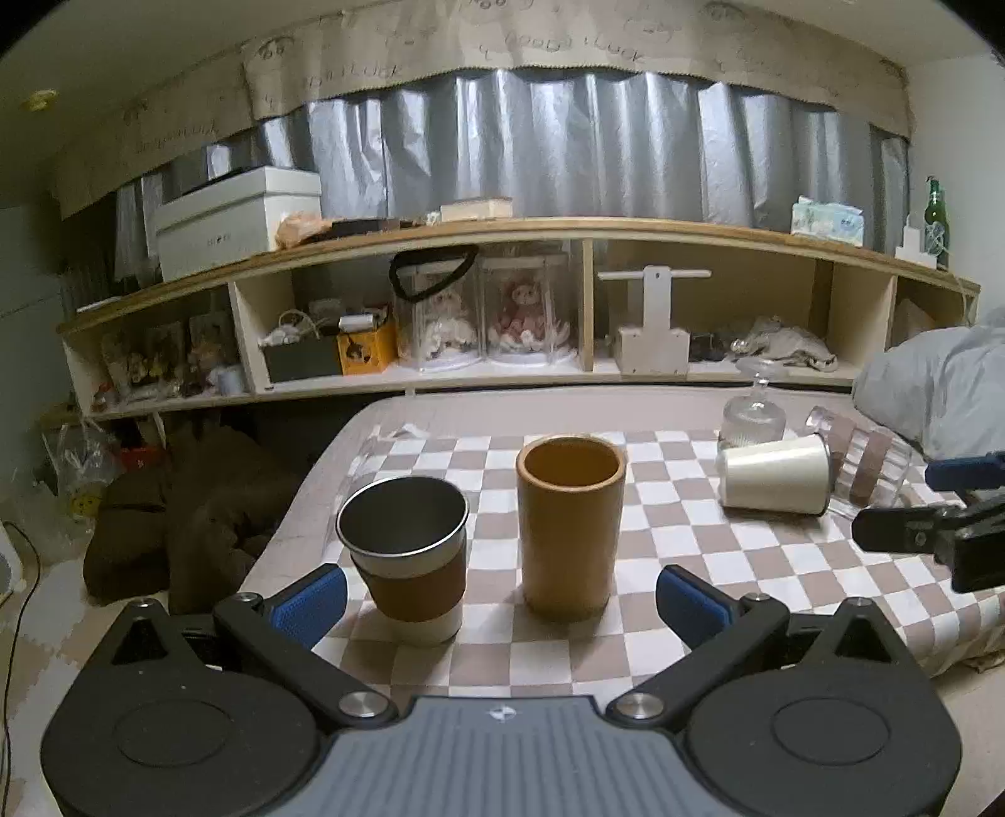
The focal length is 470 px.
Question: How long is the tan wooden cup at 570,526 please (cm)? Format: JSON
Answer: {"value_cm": 13.5}

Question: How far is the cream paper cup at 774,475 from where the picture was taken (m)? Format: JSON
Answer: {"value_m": 0.383}

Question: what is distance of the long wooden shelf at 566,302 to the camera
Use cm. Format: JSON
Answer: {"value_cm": 86.9}

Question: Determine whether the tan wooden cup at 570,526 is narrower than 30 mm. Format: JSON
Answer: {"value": false}

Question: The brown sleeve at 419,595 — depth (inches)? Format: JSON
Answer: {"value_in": 11.1}

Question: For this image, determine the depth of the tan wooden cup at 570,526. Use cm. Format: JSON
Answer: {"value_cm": 28.6}

